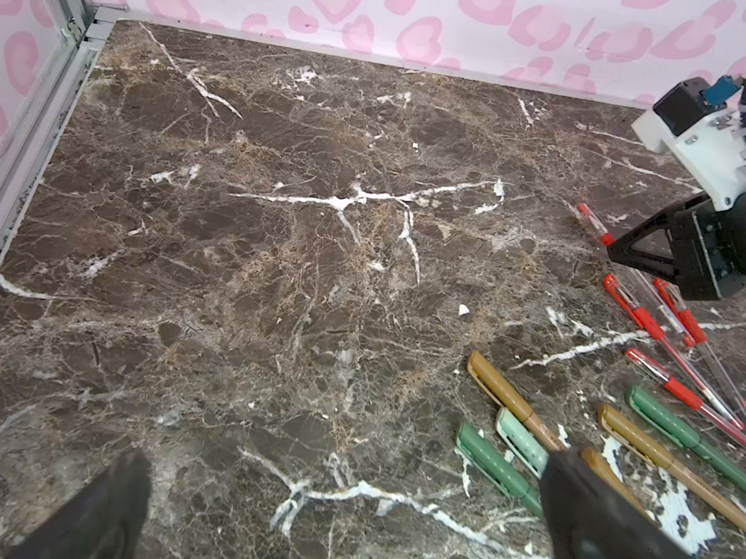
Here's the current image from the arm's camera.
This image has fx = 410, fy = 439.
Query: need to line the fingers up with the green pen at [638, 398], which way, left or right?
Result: right
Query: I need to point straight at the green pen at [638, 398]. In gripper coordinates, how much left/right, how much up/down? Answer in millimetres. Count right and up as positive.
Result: 239, -168
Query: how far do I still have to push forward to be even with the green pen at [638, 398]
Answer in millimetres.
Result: 177
